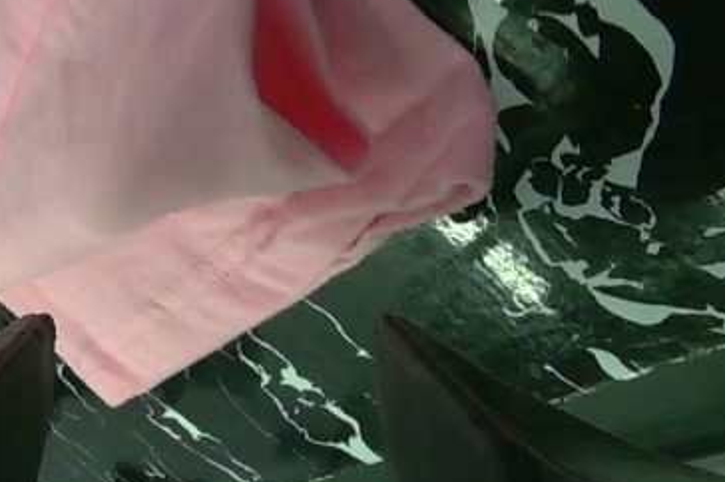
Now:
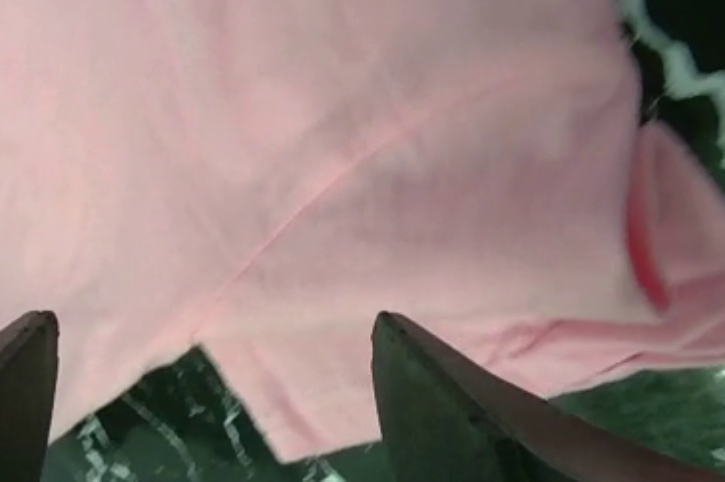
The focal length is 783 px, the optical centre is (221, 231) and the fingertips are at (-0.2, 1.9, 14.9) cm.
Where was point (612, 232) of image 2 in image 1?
[244, 72]
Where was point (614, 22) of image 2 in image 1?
out of view
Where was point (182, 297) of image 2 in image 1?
out of view
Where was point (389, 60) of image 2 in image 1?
out of view
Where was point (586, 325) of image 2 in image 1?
[311, 196]
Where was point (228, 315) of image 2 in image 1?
out of view
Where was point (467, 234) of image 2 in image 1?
[124, 118]
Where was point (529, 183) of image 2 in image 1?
[172, 33]
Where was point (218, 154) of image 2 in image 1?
out of view
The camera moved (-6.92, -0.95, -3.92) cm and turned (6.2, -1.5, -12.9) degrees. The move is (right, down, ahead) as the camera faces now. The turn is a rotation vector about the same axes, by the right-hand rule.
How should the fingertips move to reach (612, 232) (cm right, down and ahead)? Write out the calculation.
Match in image 1: (244, 72)
Lens distortion: small
Corrected for the turn = (244, 72) rotated by (-6.2, 1.5, 12.9) degrees = (289, 169)
Parallax in x = 289 - 612 = -323 px
Pixels from centre = 289 - 221 = 68 px
Depth = (focal length * move right - pixels from centre * move ahead) / parallax = (783 * (-6.92) - 68 * (-3.92)) / (-323) = (-5418.36 - (-266.56)) / (-323) = -5151.8 / (-323) = 15.9 cm
Right of the camera = (x - centre x) * depth / focal length = (612 - 221) * 15.9 / 783 = 7.9 cm
Down from the camera = (y - centre y) * depth / focal length = (232 - 231) * 15.9 / 783 = 0.0 cm
From the fingertips = (right, down, depth) - fingertips = (7.9, 0.0, 15.9) - (-0.2, 1.9, 14.9) = (8.1, -1.9, 1.0) cm
Between the fingers? no
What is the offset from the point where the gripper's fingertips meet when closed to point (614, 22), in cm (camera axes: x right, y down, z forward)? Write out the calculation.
Match in image 1: out of view, so can't triangulate
Depth ≈ 16.3 cm
Right of the camera = (x - centre x) * depth / focal length = (614 - 221) * 16.3 / 783 = 8.2 cm
Down from the camera = (y - centre y) * depth / focal length = (22 - 231) * 16.3 / 783 = -4.4 cm
From the fingertips = (right, down, depth) - fingertips = (8.2, -4.4, 16.3) - (-0.2, 1.9, 14.9) = (8.4, -6.3, 1.4) cm
Between the fingers? no
